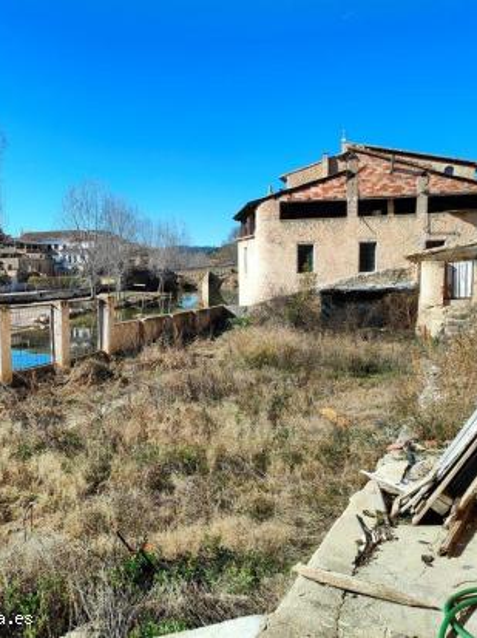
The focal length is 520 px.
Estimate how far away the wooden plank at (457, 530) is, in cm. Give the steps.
Edge pixels: (468, 503), (442, 555)
Real span ≈ 39.0 cm
Span in pixels = √((468 − 442)² + (555 − 503)²) = 58 px
Depth = focal length × real span / span in pixels = 520 × 39.0 / 58 = 349.7 cm
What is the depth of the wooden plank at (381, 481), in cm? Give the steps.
Edge pixels: (360, 471), (401, 493)
Real span ≈ 38.3 cm
Span in pixels = √((401 − 360)² + (493 − 471)²) = 47 px
Depth = focal length × real span / span in pixels = 520 × 38.3 / 47 = 423.7 cm
